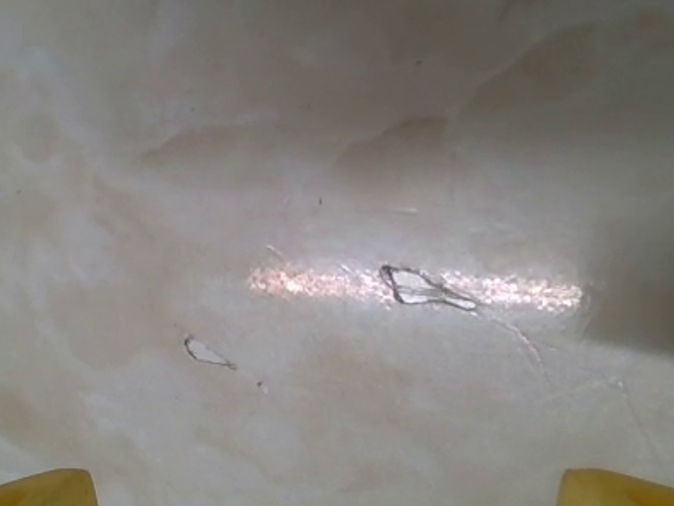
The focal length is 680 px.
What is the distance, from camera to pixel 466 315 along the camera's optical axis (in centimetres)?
11.7

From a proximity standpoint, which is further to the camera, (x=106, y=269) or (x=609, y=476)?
(x=106, y=269)

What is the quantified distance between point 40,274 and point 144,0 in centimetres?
7.2

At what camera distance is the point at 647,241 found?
10.1 cm

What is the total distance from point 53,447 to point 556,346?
140mm

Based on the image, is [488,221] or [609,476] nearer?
[609,476]

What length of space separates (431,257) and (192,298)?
5.3 cm

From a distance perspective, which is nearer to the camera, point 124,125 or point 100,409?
point 124,125

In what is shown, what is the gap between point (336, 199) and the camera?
0.116 metres

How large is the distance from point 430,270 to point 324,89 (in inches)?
1.39

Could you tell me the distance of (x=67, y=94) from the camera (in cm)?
12.7

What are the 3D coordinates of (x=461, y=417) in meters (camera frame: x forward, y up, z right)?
(0.128, -0.031, 0.023)

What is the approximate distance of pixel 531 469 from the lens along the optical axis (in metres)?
0.128

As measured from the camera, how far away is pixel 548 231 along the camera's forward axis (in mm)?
105

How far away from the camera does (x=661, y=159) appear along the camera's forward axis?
0.311 ft

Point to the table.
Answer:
[341,171]

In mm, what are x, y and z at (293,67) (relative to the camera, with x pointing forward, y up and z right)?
(108, 30, -7)

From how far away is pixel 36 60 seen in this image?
0.413 ft
